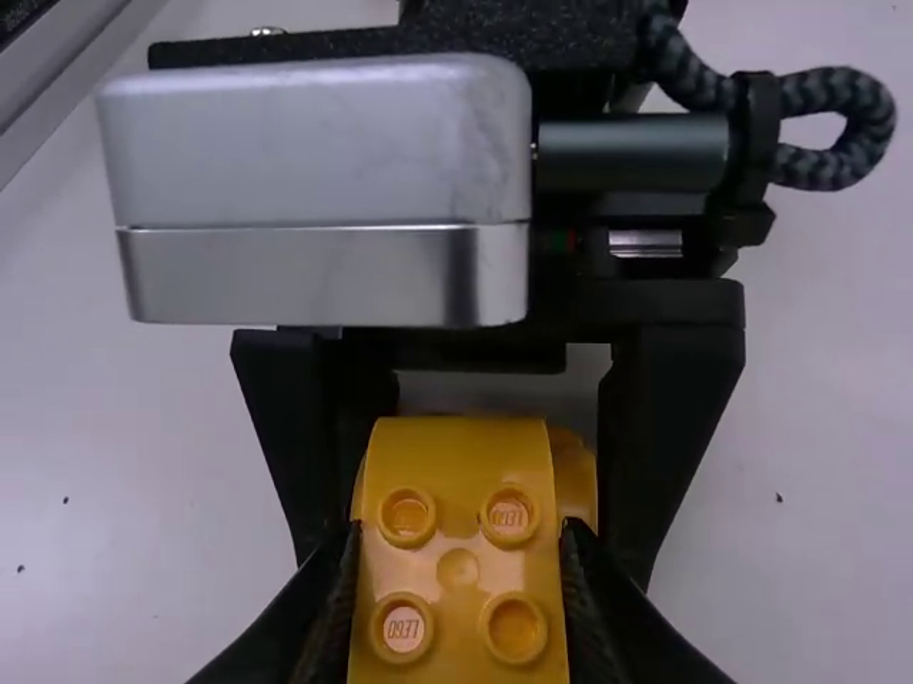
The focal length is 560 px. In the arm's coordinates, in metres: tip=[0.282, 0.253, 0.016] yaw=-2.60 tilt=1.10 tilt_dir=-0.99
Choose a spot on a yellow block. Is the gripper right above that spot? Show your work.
Yellow block: at (457, 570)
Where the gripper would land: (462, 553)
Error right in the picture ≈ 0.000 m
Error up in the picture ≈ -0.004 m
Picture right, in the arm's axes = (cos(yaw), sin(yaw)) = (cos(-2.60), sin(-2.60)) = (-0.857, -0.516)
Picture up, in the arm's axes = (-sin(yaw), cos(yaw)) = (0.516, -0.857)
Move = error right × picture right + error up × picture up = 0.000 × (-0.857, -0.516) + (-0.004) × (0.516, -0.857) = (-0.002, 0.003) m
Target = tip + move = (0.282, 0.253) + (-0.002, 0.003) = (0.280, 0.256) m
Distance to move = √((-0.002)² + 0.003²) = 0.004 m
Lined up (within 0.02 m)? 0.004 < 0.02, so yes
